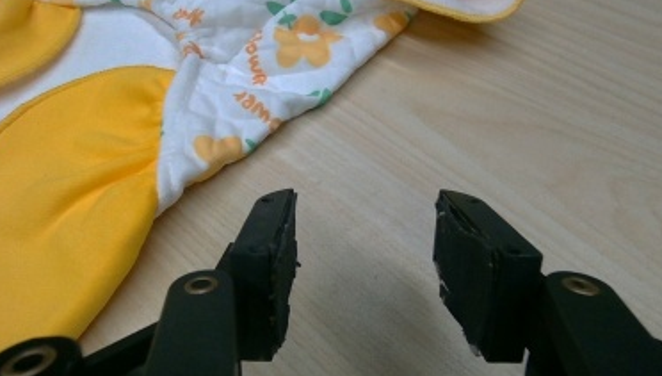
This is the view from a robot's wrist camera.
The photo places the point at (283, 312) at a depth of 7.6 cm.
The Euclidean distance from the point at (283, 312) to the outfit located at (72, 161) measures 12.0 cm.
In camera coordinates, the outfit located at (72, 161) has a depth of 14.7 cm.
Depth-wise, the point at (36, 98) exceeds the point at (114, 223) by 3.2 cm.
